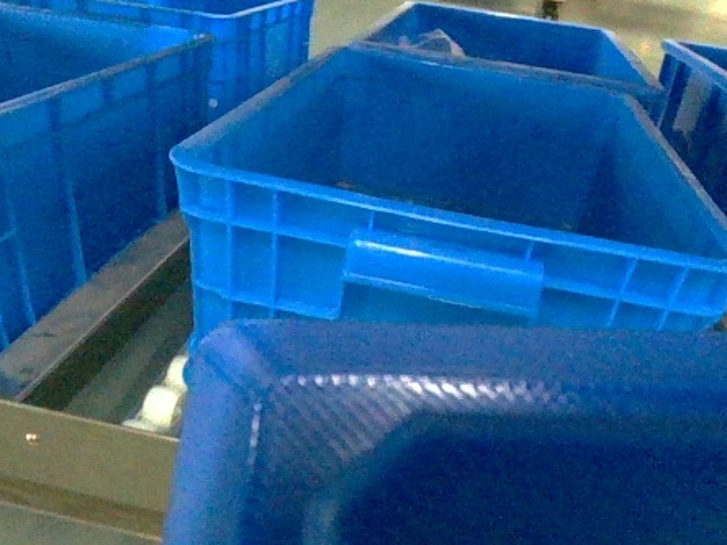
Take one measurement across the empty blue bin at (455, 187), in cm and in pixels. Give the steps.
Physical span ≈ 33.5 cm
Opposite edges: (182, 199), (693, 178)
Span in the image = √((693 − 182)² + (199 − 178)²) = 511 px
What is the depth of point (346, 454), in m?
0.092
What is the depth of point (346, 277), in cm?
35.5
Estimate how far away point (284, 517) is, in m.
0.088
